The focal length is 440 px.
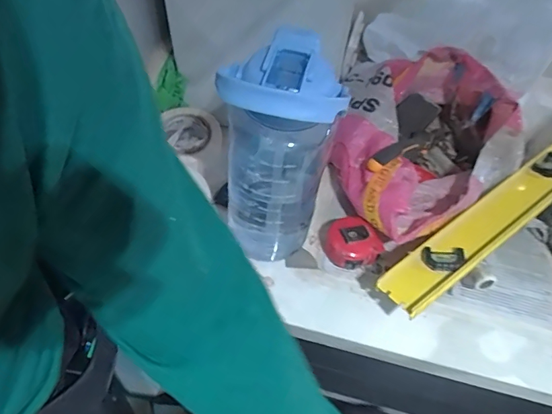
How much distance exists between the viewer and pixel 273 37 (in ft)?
1.293

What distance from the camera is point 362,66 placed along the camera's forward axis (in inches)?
29.63

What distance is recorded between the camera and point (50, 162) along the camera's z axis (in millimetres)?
193

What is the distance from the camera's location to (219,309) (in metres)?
0.348

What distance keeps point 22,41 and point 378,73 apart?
0.581 m

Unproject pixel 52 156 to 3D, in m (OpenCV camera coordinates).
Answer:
(-0.099, -0.023, 0.192)

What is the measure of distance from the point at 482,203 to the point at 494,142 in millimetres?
80

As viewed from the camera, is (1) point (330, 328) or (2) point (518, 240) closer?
(1) point (330, 328)

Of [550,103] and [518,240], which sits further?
[550,103]

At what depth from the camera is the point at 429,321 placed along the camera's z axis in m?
0.553

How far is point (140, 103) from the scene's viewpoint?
0.226 m

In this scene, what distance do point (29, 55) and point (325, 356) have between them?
532 millimetres

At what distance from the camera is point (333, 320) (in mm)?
538

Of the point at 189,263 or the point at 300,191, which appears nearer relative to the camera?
the point at 189,263

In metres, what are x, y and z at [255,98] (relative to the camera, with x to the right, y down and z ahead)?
(-0.016, -0.080, 0.327)

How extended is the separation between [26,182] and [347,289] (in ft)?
1.446

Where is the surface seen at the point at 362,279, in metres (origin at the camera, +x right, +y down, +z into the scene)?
(0.109, 0.093, 0.574)

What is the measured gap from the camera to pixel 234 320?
0.359 m

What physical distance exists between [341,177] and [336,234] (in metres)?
0.101

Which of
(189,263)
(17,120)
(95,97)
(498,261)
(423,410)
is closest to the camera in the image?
(17,120)

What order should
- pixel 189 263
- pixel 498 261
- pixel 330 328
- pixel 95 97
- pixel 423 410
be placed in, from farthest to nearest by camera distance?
1. pixel 423 410
2. pixel 498 261
3. pixel 330 328
4. pixel 189 263
5. pixel 95 97

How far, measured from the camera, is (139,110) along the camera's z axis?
0.226 metres

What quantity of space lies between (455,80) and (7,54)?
640mm
